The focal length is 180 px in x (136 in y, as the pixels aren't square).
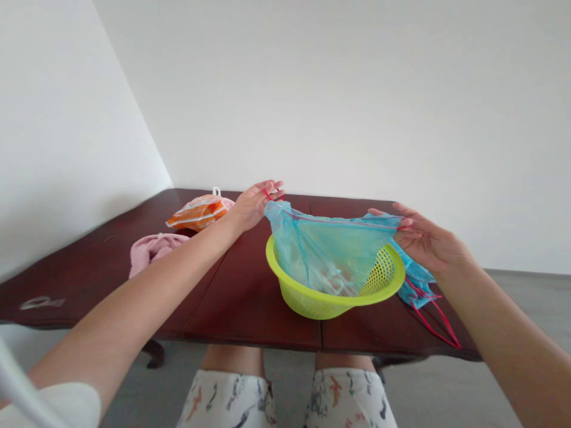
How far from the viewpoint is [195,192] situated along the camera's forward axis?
136.6cm

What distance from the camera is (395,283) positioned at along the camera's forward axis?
302 millimetres

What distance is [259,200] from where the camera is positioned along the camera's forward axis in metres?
0.39

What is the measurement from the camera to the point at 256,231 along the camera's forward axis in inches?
25.28

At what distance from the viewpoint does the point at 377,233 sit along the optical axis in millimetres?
339

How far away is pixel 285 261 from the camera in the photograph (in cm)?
35.8

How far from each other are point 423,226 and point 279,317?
39.9cm

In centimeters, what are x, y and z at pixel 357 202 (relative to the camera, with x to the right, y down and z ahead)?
(33.8, -7.5, 86.4)

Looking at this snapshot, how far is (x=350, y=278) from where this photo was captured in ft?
1.31

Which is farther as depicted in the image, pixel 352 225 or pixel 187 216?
pixel 187 216

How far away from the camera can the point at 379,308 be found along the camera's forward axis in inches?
18.49

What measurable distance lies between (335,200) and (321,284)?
0.60 meters

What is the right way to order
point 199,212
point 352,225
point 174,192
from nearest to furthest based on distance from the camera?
point 352,225, point 199,212, point 174,192

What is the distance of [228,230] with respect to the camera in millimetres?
369

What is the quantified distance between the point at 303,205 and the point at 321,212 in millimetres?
103

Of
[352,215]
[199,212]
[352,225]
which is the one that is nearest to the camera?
[352,225]

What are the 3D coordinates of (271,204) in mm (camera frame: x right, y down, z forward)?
(-27, -26, 372)

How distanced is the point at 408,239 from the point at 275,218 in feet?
0.83

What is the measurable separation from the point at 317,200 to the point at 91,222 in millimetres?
916

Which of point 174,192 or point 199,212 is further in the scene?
point 174,192

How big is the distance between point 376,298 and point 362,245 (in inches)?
4.64

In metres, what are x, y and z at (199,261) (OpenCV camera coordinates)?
(-0.148, 0.111, 0.324)
